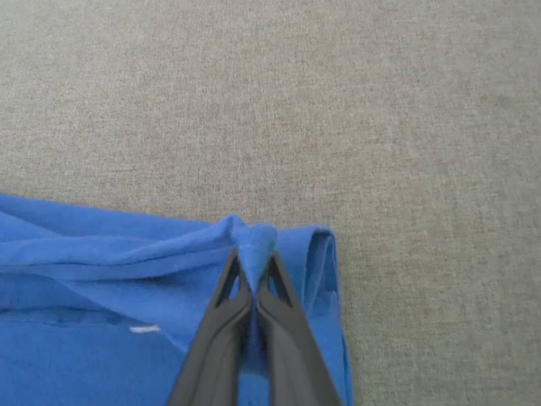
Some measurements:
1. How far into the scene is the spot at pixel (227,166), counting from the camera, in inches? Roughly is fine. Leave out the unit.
7
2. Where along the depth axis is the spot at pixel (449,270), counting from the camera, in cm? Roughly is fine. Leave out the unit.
16
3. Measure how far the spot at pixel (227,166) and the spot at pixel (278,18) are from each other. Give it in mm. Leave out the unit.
121
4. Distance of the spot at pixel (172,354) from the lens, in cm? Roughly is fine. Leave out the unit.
15
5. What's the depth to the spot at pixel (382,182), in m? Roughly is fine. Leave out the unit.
0.18
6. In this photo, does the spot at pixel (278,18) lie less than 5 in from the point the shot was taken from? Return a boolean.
False
